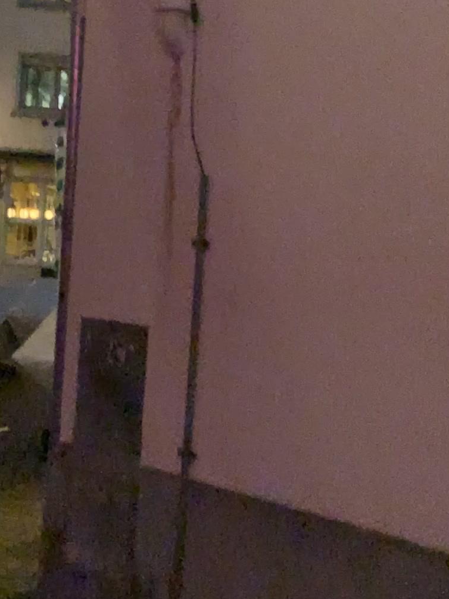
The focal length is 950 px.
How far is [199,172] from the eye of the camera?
8.84ft

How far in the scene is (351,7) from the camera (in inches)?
92.5

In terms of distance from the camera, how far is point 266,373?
8.40 feet

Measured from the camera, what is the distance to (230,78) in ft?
8.56

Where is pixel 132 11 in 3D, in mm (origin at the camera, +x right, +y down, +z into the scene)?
(-281, -872, 2823)

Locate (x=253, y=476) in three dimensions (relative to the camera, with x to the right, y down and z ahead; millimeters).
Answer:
(77, 468, 2586)

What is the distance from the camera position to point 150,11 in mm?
2763

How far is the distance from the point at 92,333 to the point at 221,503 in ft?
2.28

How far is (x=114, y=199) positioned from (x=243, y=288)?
0.57 m

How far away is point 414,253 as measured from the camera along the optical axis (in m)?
2.26

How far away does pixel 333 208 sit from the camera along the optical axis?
2.41 m

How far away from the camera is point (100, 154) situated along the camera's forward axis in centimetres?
294

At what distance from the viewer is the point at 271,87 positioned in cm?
252

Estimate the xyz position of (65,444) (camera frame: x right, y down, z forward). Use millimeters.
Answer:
(-497, 452, 3057)
